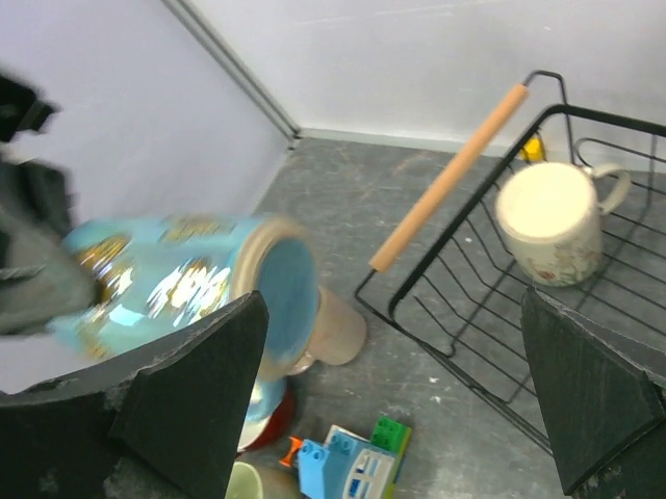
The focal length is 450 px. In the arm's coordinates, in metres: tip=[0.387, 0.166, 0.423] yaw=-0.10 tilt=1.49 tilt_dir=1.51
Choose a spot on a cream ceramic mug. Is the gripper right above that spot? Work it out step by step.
Cream ceramic mug: pixel (551, 210)
Where the gripper would land: (560, 469)
Error right in the picture ≈ 0.051 m
Error up in the picture ≈ 0.218 m
Picture right, in the arm's axes = (cos(yaw), sin(yaw)) = (cos(-0.10), sin(-0.10)) = (0.995, -0.100)
Picture up, in the arm's axes = (-sin(yaw), cos(yaw)) = (0.100, 0.995)
Move = error right × picture right + error up × picture up = 0.051 × (0.995, -0.100) + 0.218 × (0.100, 0.995) = (0.073, 0.212) m
Goal = tip + move = (0.387, 0.166) + (0.073, 0.212) = (0.460, 0.378) m
Length of the move = √(0.073² + 0.212²) = 0.224 m
Lined up (within 0.02 m)? 0.224 ≥ 0.02, so no
